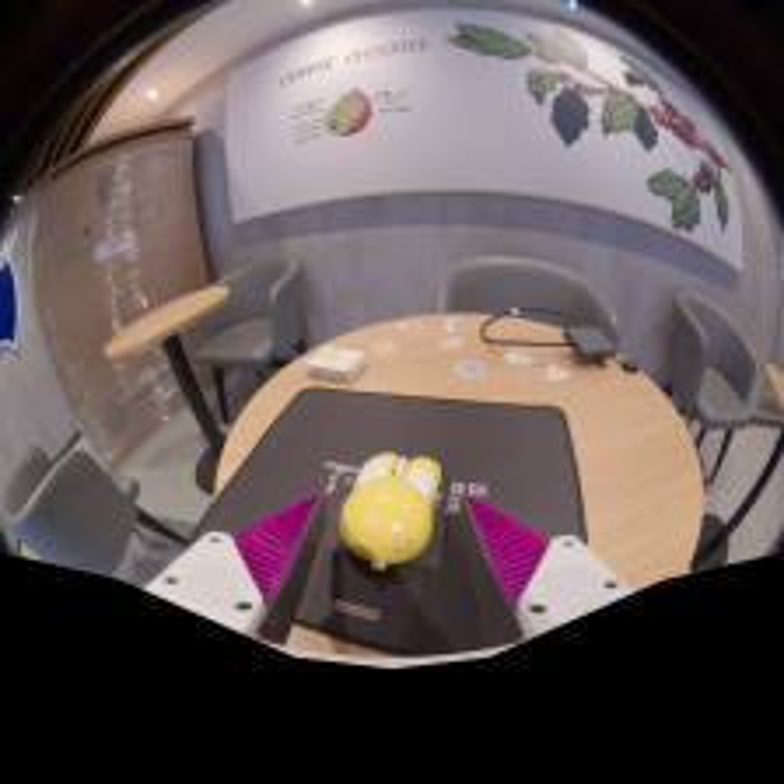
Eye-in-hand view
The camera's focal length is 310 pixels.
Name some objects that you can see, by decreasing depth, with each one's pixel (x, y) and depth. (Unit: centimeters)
- gray chair: [260, 327]; 152.9 cm
- gray chair: [495, 285]; 102.2 cm
- small wooden table: [162, 327]; 69.3 cm
- small white card: [383, 348]; 43.8 cm
- small white card: [516, 358]; 39.1 cm
- small white card: [474, 369]; 37.6 cm
- small white card: [554, 372]; 35.6 cm
- black power adapter: [593, 344]; 35.3 cm
- black mat: [519, 460]; 24.3 cm
- small wooden table: [642, 481]; 20.0 cm
- yellow toy: [386, 519]; 16.3 cm

